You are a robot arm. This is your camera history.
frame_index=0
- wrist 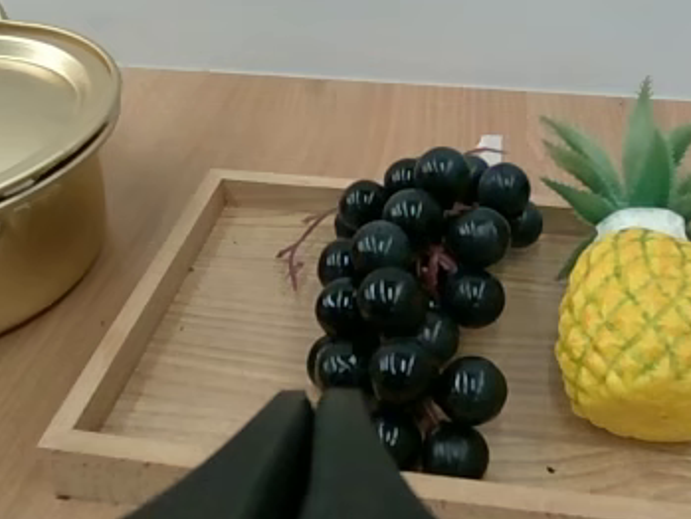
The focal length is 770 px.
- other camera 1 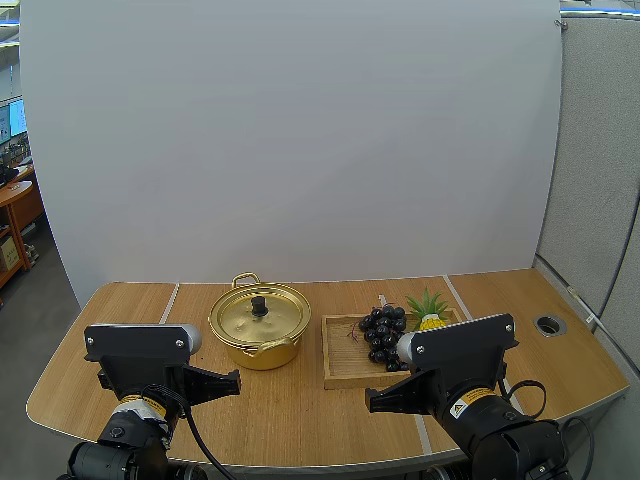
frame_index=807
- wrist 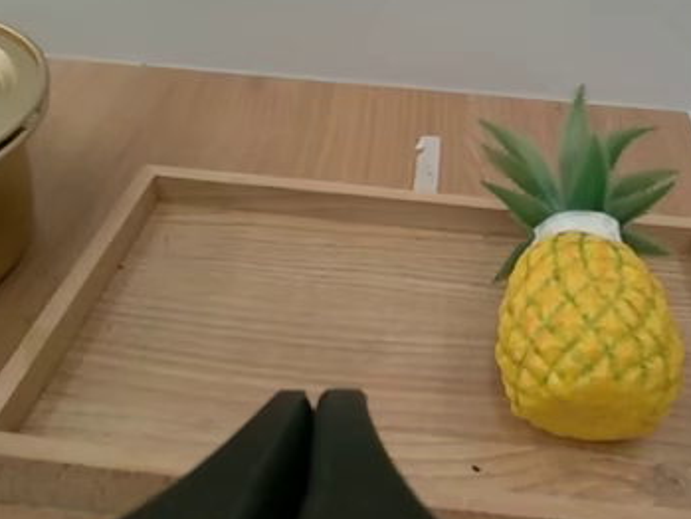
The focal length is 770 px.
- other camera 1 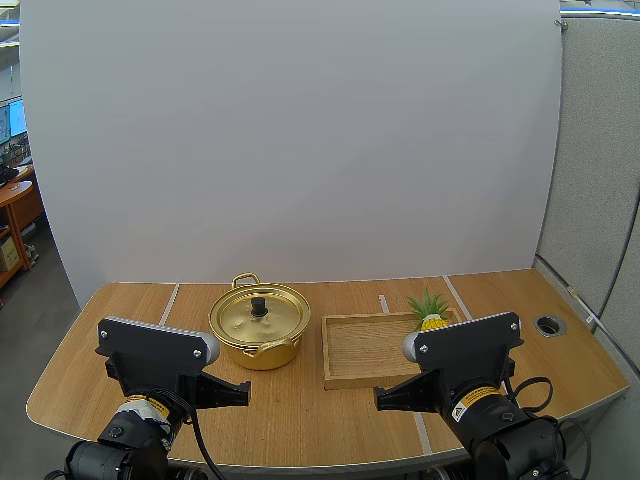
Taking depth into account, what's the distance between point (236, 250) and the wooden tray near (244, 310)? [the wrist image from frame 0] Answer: Around 3.8 centimeters.
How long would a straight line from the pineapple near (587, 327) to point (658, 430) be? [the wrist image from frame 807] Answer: Around 6.6 centimeters.
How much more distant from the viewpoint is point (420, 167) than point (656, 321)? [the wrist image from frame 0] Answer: Around 6.7 centimeters.
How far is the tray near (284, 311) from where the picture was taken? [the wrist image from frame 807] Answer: Around 30.9 centimeters.
